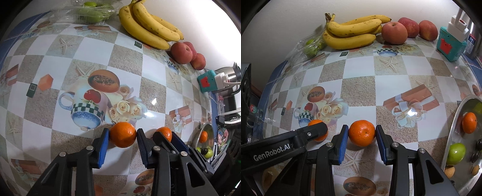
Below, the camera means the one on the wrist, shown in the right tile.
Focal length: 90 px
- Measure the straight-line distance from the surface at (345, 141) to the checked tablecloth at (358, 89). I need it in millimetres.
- The segment joining the surface at (345, 141) and the checked tablecloth at (358, 89) has a length of 101 millimetres.
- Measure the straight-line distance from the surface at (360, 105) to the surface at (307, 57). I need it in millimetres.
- The segment joining the surface at (360, 105) and the surface at (307, 57) has a length of 307 millimetres.
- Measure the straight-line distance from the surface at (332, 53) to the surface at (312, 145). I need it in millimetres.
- The segment joining the surface at (332, 53) and the surface at (312, 145) has a length of 250 millimetres.
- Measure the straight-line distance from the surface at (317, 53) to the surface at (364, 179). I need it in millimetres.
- The segment joining the surface at (317, 53) and the surface at (364, 179) has a length of 376 millimetres.
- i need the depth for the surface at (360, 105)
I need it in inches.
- The surface at (360, 105) appears at a camera distance of 6.2 inches.
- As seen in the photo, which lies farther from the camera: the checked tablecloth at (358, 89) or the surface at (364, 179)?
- Depth comparison of the checked tablecloth at (358, 89) and the surface at (364, 179): the farther is the checked tablecloth at (358, 89).
